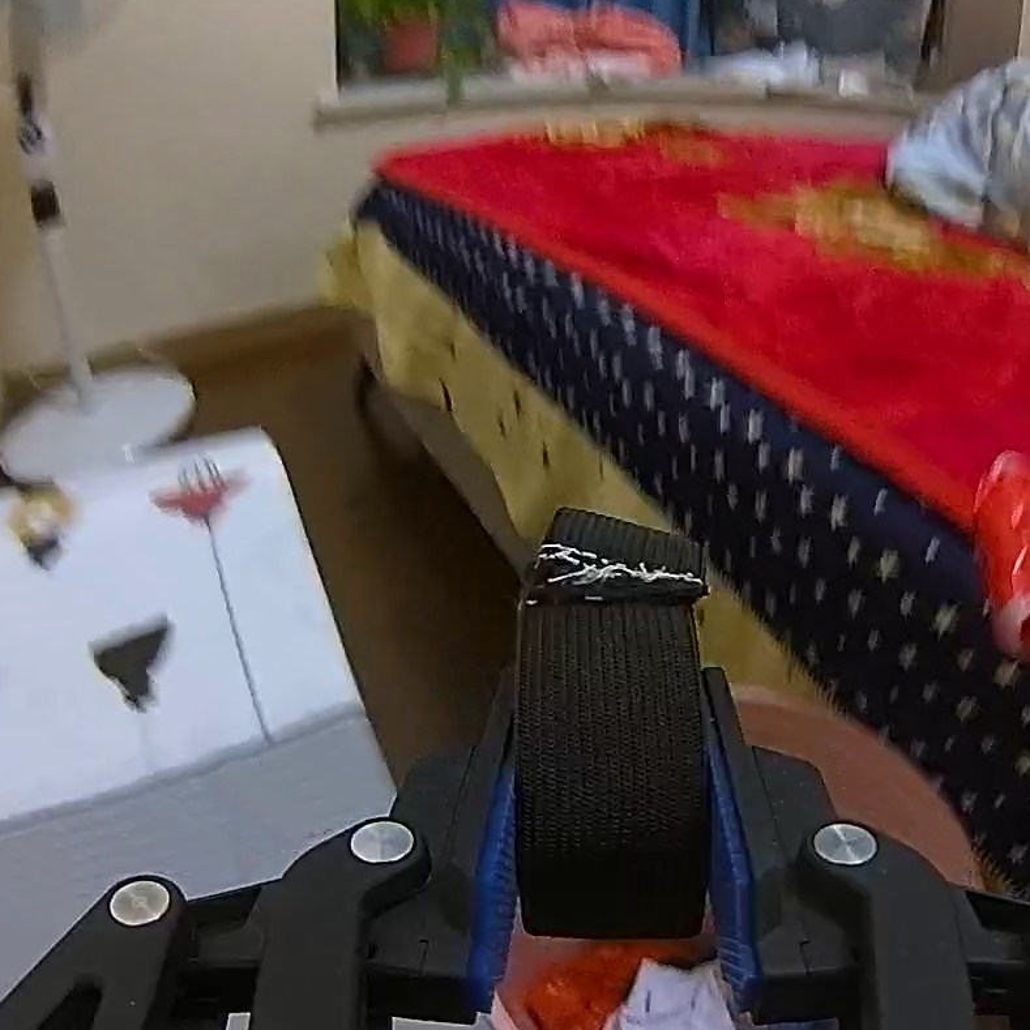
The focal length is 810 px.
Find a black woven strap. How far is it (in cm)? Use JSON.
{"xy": [612, 790], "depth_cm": 9.6}
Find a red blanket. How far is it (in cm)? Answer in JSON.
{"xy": [910, 336], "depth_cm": 49.1}
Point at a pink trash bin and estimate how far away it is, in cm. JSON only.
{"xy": [873, 783], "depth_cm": 39.5}
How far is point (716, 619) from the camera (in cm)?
49.3
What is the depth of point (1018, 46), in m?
2.218
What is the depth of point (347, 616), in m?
0.973
